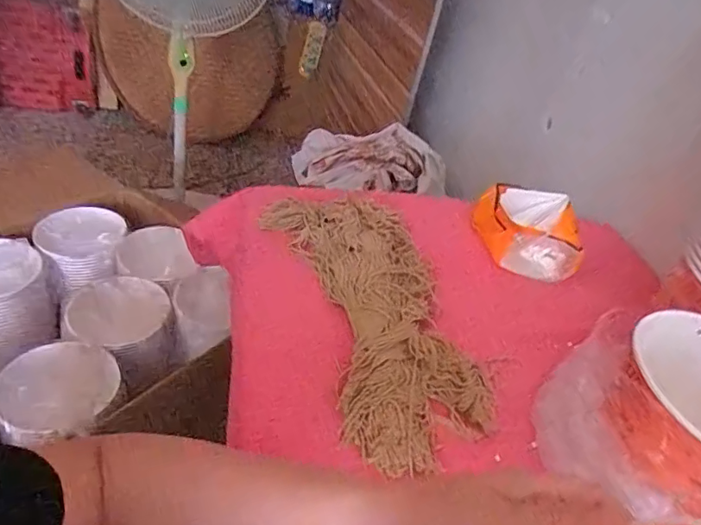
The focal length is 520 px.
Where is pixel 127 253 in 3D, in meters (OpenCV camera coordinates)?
(-0.430, -0.017, 0.996)

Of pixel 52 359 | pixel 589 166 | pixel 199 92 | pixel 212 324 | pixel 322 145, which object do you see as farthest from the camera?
pixel 199 92

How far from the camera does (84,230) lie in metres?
1.039

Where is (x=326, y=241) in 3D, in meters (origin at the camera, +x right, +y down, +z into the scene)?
(-0.029, -0.026, 0.623)

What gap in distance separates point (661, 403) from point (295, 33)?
2.486 m

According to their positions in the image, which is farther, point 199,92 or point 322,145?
point 199,92

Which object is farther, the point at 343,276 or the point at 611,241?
the point at 611,241

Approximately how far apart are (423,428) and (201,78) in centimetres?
210.4

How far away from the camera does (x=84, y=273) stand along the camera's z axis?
3.188ft

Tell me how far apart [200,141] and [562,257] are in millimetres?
2198

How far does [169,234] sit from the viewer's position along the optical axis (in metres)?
1.039

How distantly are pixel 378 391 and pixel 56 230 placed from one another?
84.0cm

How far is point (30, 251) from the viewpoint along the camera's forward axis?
0.961 metres

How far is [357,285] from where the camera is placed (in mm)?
554

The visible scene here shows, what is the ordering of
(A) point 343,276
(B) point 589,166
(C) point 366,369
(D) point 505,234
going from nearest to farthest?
(C) point 366,369 → (A) point 343,276 → (D) point 505,234 → (B) point 589,166

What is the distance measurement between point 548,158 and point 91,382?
3.608 ft

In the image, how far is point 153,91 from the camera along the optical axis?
6.361 ft

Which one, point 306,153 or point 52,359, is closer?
point 52,359

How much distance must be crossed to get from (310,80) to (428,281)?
6.521 ft

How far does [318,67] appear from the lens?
7.626 feet

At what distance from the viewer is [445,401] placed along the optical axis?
1.571 ft

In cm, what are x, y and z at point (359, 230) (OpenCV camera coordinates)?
(1.1, -3.8, 61.3)

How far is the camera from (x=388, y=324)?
515 millimetres
